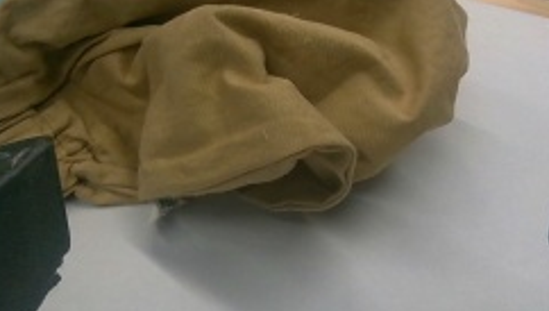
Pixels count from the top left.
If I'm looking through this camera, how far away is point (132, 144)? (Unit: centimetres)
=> 23.9 centimetres
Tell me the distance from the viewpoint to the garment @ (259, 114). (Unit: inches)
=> 6.5 inches
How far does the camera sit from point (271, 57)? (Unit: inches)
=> 7.5 inches
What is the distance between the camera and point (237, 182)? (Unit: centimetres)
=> 17.2 centimetres
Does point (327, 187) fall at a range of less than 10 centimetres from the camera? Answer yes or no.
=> no
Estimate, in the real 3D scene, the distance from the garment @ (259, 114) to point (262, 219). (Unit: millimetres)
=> 74 millimetres
